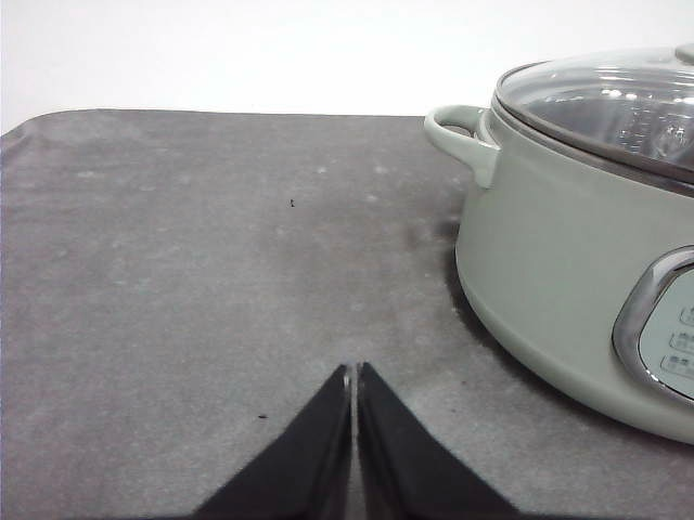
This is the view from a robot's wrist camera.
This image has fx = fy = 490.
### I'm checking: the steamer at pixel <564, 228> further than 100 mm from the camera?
Yes

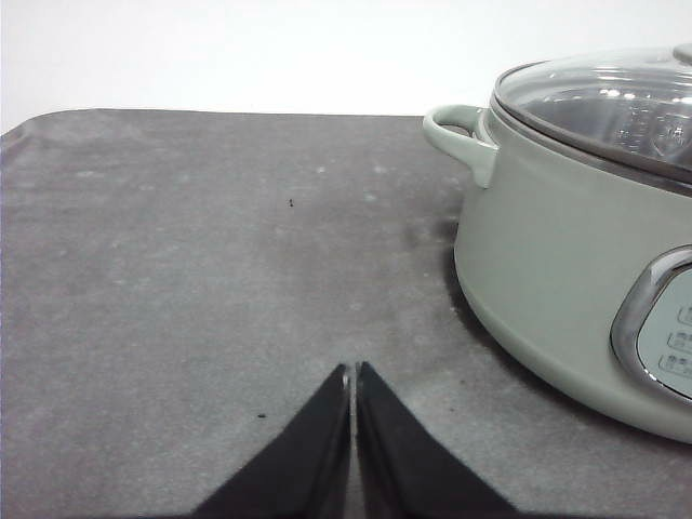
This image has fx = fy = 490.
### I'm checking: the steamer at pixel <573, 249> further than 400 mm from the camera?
No

